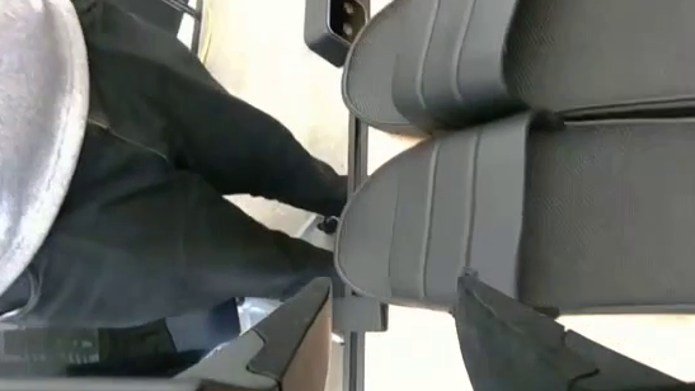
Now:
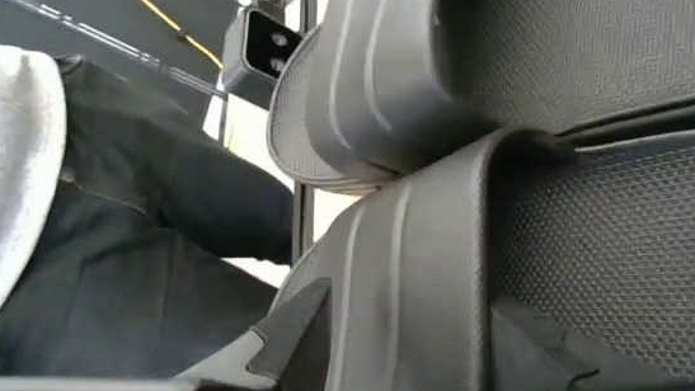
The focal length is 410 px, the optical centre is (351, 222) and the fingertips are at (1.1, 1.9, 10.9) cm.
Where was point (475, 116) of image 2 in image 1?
[515, 98]
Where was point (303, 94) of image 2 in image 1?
[377, 61]
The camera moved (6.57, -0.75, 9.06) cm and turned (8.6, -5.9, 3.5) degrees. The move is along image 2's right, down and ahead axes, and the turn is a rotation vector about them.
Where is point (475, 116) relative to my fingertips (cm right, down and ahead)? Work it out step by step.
Match in image 1: (515, 98)
Lens distortion: small
With the camera's turn undone = (515, 98) rotated by (-8.6, 5.9, -3.5) degrees = (553, 148)
Disparity in x = 553 - 475 = 78 px
Pixels from centre = 553 - 351 = 202 px
Depth = (focal length · move right - pixels from centre · move ahead) / disparity = (410 · 6.57 - 202 · 9.06) / 78 = (2693.7 - 1830.12) / 78 = 863.58 / 78 = 11.1 cm
Right of the camera = (x - centre x) · depth / focal length = (475 - 351) · 11.1 / 410 = 3.4 cm
Down from the camera = (y - centre y) · depth / focal length = (116 - 222) · 11.1 / 410 = -2.9 cm
From the fingertips = (right, down, depth) - fingertips = (3.4, -2.9, 11.1) - (1.1, 1.9, 10.9) = (2.3, -4.8, 0.2) cm
Between the fingers? no
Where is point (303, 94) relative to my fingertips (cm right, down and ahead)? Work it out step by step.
Match in image 1: (377, 61)
Lens distortion: small
With the camera's turn undone = (377, 61) rotated by (-8.6, 5.9, -3.5) degrees = (410, 125)
Disparity in x = 410 - 303 = 107 px
Pixels from centre = 410 - 351 = 59 px
Depth = (focal length · move right - pixels from centre · move ahead) / disparity = (410 · 6.57 - 59 · 9.06) / 107 = (2693.7 - 534.54) / 107 = 2159.16 / 107 = 20.2 cm
Right of the camera = (x - centre x) · depth / focal length = (303 - 351) · 20.2 / 410 = -2.4 cm
Down from the camera = (y - centre y) · depth / focal length = (94 - 222) · 20.2 / 410 = -6.3 cm
From the fingertips = (right, down, depth) - fingertips = (-2.4, -6.3, 20.2) - (1.1, 1.9, 10.9) = (-3.5, -8.2, 9.3) cm
Between the fingers? no
